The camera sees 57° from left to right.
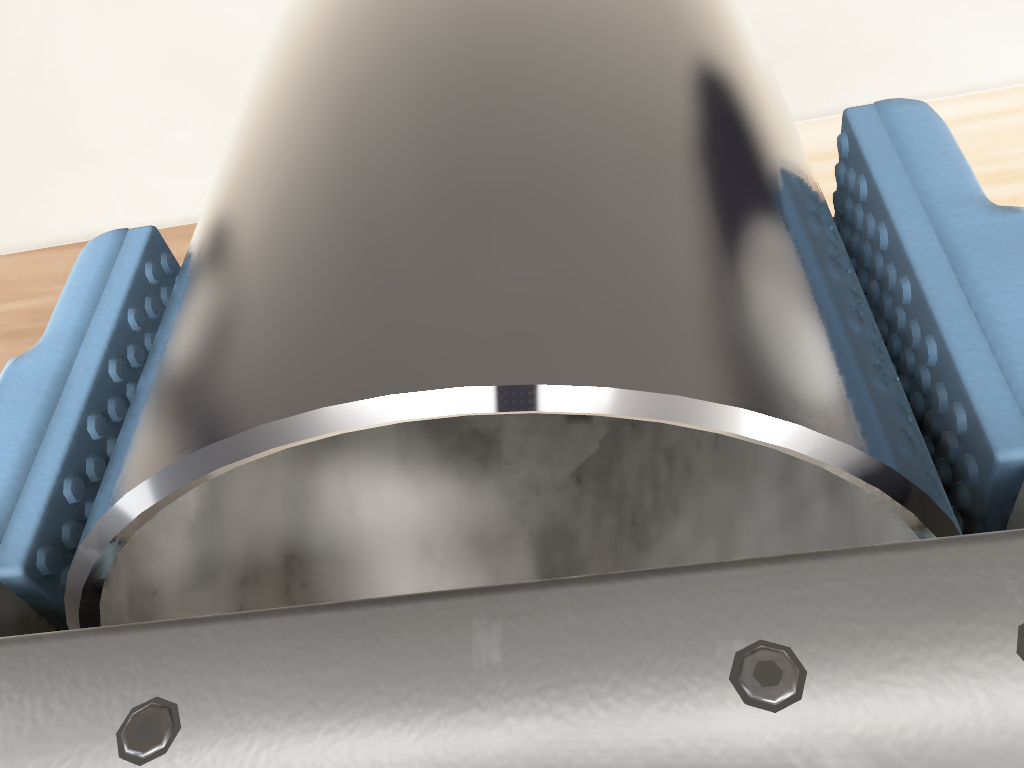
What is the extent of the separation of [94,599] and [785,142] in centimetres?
8.5

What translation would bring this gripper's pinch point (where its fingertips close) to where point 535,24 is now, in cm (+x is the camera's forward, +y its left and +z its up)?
(-3.3, -0.3, 2.3)

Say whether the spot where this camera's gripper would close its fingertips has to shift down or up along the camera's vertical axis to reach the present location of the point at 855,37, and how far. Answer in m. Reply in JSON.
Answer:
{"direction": "up", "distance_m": 0.095}

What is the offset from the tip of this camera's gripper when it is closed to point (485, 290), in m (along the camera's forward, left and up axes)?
(-0.061, 0.002, -0.008)

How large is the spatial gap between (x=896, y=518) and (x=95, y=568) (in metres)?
0.079

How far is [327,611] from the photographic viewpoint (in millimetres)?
71

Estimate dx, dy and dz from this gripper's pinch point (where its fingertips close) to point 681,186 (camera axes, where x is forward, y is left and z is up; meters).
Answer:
(-0.048, -0.015, 0.003)

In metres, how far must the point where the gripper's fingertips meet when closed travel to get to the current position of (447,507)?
0.044

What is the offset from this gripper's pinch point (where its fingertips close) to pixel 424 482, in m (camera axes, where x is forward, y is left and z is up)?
(0.026, 0.014, -0.031)

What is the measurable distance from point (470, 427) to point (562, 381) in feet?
0.341

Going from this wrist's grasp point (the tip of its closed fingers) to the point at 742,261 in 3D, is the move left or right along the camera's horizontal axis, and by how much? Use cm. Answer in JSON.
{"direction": "right", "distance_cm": 1.9}

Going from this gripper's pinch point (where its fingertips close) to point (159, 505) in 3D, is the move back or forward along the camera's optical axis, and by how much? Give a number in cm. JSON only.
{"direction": "back", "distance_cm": 5.8}

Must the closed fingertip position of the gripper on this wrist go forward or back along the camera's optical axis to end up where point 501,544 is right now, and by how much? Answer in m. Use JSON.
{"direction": "forward", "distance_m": 0.022}

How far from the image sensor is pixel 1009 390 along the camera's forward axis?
0.080 metres

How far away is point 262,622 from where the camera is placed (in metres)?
0.071

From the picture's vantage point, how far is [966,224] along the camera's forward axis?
9.3 cm

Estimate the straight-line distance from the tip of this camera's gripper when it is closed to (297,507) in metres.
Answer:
0.046

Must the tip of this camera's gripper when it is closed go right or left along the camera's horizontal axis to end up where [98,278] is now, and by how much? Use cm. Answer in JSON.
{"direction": "left", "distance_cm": 5.0}

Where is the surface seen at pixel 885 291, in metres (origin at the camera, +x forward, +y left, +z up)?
(0.103, -0.041, 0.010)

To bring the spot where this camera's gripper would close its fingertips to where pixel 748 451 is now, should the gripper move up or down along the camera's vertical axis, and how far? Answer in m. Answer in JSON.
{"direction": "down", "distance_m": 0.025}
